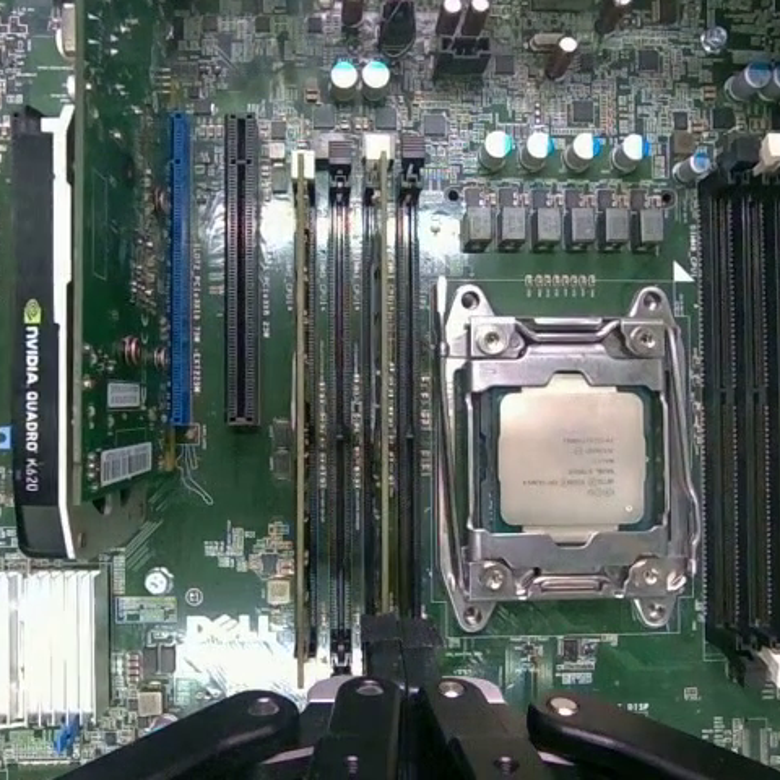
Depth of the motherboard from the viewer?
A. 29.1 cm
B. 19.0 cm
B

The processor socket width?
A. 4.4 cm
B. 2.7 cm
A

How far away does the processor socket sit from the point where this was shot?
A. 28.4 cm
B. 18.7 cm
B

